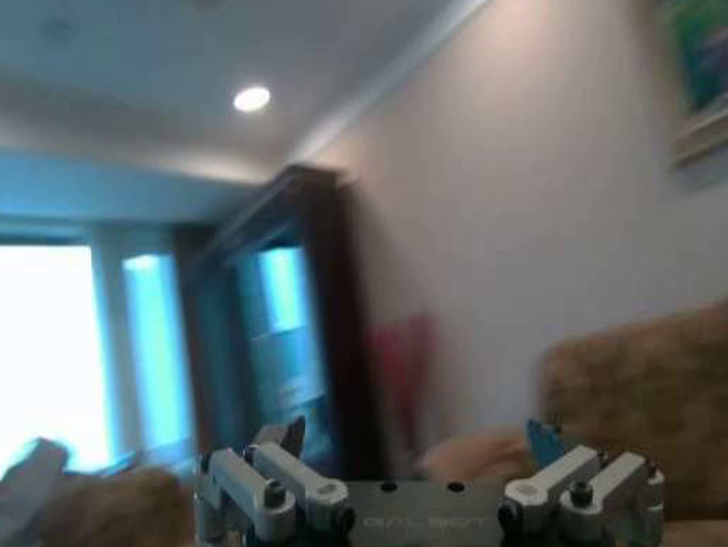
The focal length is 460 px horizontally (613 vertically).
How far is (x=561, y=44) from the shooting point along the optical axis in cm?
205.5

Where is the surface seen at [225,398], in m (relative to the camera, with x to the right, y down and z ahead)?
(-1.082, 0.737, 3.631)

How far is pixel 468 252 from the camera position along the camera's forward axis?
2.447 metres

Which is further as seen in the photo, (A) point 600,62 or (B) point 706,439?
(A) point 600,62

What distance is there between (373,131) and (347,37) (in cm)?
46.8

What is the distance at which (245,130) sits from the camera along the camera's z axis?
130.70 inches

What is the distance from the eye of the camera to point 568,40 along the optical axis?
203.2 cm

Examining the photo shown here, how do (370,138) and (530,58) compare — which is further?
(370,138)

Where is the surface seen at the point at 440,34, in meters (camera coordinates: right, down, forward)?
(0.438, -1.018, 2.581)

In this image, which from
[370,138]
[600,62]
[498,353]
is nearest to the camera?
[600,62]

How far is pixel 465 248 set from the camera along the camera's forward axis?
2462 mm

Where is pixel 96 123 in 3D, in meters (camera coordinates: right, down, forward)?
(-1.501, -0.634, 2.640)

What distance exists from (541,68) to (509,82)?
0.175 metres

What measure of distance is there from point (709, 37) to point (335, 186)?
1.950m

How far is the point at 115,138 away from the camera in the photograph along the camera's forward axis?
271.6 cm

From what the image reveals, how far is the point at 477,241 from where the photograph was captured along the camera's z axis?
2408mm

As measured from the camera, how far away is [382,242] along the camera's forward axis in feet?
9.637

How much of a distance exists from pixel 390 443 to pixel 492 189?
1246mm

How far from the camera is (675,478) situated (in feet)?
4.648

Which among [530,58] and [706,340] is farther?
[530,58]

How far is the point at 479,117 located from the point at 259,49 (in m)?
1.299

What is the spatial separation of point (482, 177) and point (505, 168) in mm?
135

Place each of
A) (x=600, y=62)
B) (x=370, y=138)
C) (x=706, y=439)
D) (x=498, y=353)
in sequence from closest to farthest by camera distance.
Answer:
(x=706, y=439) → (x=600, y=62) → (x=498, y=353) → (x=370, y=138)
